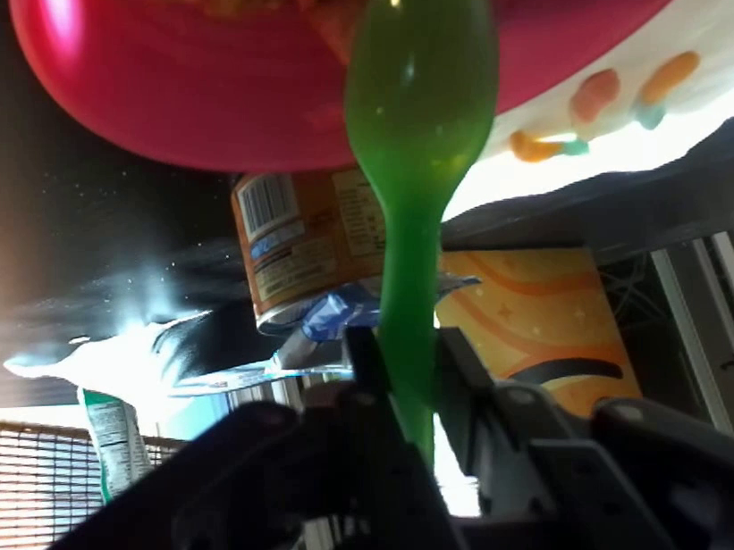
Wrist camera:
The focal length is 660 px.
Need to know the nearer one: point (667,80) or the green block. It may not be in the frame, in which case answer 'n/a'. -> n/a
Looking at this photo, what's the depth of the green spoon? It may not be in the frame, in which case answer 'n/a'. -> It's about 149 mm away.
